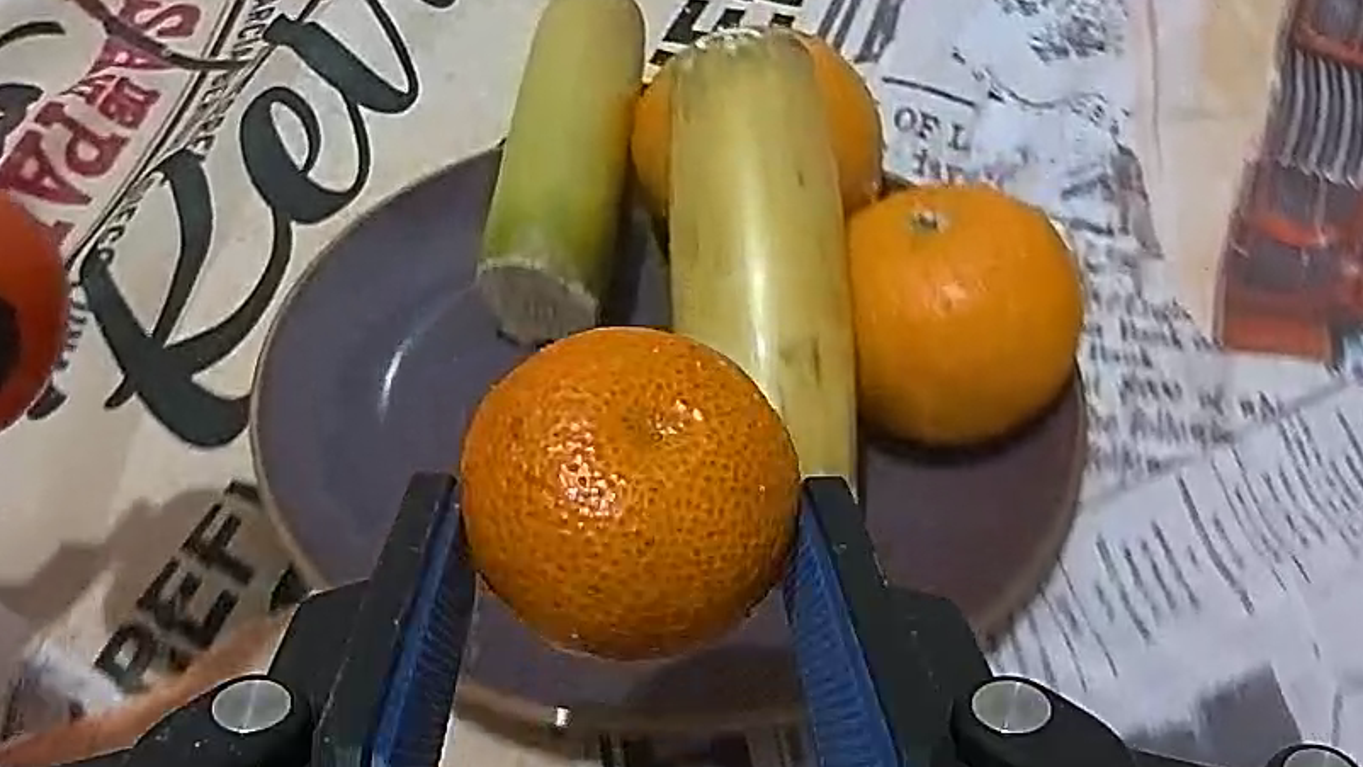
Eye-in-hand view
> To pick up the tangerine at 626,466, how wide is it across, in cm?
About 3.6 centimetres.
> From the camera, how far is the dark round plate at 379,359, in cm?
About 25.5 centimetres.
